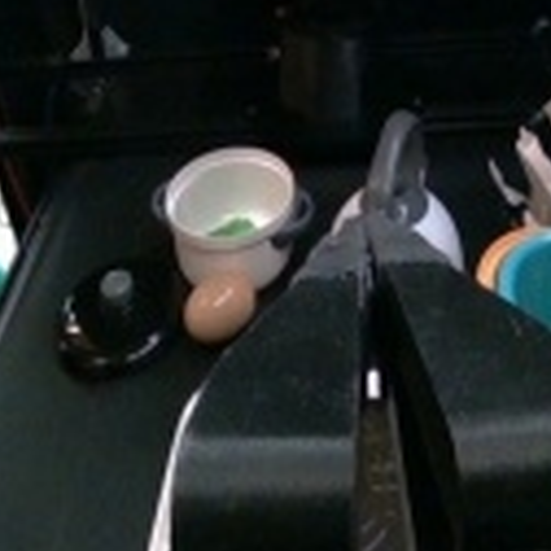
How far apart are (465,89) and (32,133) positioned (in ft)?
1.71

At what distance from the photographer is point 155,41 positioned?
3.042 feet

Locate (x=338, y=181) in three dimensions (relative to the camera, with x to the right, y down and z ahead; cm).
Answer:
(6.6, -7.4, 71.3)

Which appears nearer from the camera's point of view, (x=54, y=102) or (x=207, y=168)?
(x=207, y=168)

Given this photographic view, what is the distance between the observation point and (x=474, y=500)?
0.07 meters

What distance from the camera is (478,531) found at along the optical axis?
0.07 m

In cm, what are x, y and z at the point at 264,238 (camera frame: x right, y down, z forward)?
(-0.9, -2.4, 58.5)

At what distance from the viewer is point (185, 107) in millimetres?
858

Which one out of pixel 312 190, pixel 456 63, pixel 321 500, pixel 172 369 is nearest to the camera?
pixel 321 500

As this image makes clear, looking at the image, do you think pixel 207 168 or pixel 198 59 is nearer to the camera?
pixel 207 168

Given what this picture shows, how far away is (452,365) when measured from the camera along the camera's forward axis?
88 millimetres

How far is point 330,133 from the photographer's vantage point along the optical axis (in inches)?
29.46

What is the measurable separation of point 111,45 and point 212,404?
911mm

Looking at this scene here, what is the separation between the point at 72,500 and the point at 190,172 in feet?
0.82

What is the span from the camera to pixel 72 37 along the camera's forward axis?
3.068ft

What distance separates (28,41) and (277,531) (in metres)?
0.96

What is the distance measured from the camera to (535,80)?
811mm

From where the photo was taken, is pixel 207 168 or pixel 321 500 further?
pixel 207 168

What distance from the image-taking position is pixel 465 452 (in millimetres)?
77

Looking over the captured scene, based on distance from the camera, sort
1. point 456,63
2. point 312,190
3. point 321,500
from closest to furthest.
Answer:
point 321,500, point 312,190, point 456,63

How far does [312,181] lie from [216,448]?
64.8 cm

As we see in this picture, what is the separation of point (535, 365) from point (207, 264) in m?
0.51

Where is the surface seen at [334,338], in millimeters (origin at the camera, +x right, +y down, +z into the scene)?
(8, 6, 94)
